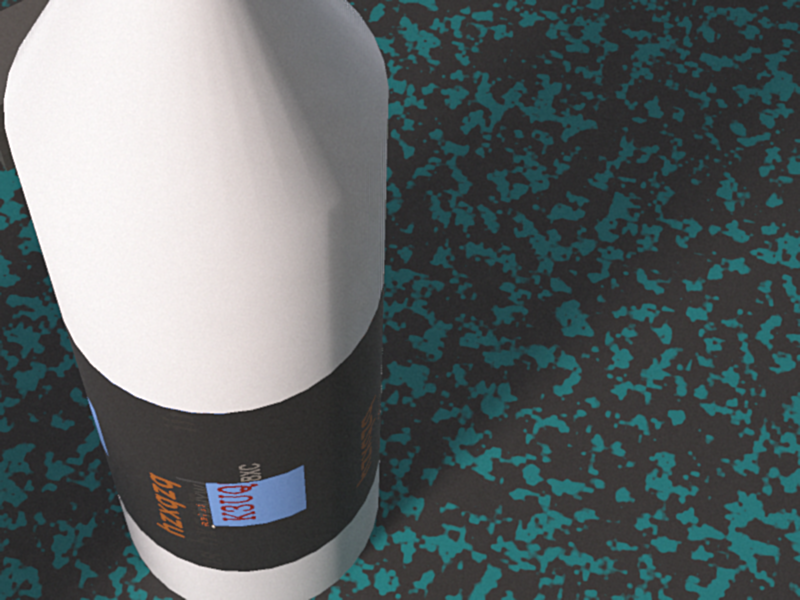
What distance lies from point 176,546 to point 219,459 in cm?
7.8

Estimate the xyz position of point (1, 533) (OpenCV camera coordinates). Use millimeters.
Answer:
(-136, 80, 587)

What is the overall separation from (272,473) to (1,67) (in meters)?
0.235

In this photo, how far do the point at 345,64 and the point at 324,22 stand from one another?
0.036 feet

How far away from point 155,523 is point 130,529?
0.051m

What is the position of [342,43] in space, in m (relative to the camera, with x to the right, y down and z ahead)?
(-0.013, -0.056, 0.378)

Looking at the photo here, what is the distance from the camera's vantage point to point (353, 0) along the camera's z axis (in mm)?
705

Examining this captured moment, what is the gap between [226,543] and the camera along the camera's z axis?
0.519 metres

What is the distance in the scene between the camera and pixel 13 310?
2.067ft

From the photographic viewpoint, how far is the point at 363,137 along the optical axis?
38.3 cm

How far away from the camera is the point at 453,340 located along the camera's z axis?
628mm

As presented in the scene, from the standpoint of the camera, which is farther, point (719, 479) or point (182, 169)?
point (719, 479)

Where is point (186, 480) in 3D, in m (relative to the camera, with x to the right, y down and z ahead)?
(-0.060, 0.051, 0.481)

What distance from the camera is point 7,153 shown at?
25.64 inches

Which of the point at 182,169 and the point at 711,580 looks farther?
the point at 711,580

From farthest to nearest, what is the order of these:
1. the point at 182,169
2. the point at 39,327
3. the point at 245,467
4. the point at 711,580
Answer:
the point at 39,327 → the point at 711,580 → the point at 245,467 → the point at 182,169

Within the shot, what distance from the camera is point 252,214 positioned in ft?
1.213

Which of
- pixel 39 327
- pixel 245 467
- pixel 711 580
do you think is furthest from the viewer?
pixel 39 327

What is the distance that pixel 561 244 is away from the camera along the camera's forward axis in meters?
0.649

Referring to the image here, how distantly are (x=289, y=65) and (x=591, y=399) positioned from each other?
286 mm

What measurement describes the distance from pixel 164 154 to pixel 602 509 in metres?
0.285

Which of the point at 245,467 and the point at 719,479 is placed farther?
the point at 719,479

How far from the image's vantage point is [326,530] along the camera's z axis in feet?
1.757
